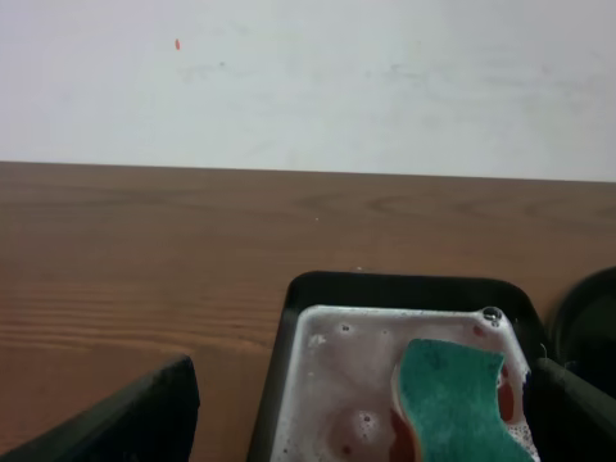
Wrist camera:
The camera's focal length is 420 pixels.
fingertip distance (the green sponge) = 20 cm
